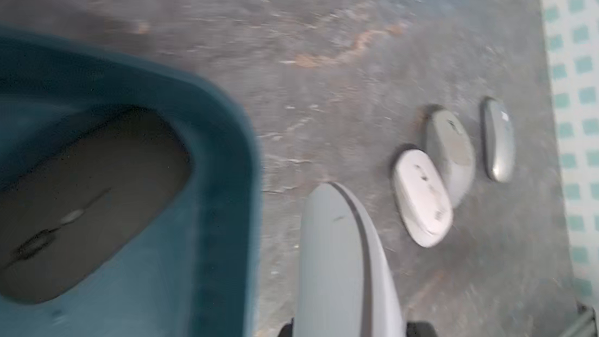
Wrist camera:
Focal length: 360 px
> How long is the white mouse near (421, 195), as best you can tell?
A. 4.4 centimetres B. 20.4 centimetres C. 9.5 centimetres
C.
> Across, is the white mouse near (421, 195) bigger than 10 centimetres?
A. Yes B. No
B.
